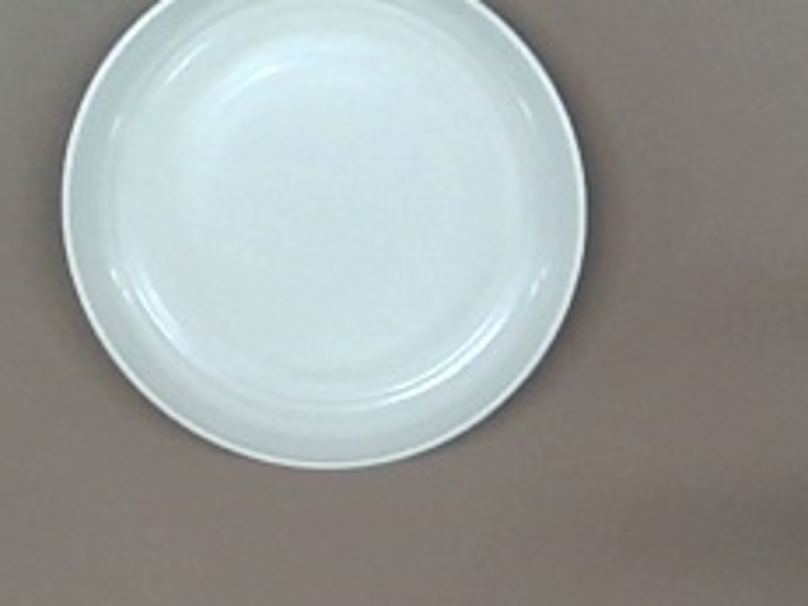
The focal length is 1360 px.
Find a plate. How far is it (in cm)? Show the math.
Position in the image: (327, 190)
Edges: (64, 208), (582, 208)
Size in the image = 582 - 64 = 518 px
True size ≈ 19.7 cm
Depth = focal length · true size / size in the image = 1360 · 19.7 / 518 = 51.7 cm
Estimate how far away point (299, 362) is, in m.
0.554
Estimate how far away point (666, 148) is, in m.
0.529
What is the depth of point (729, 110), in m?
0.525
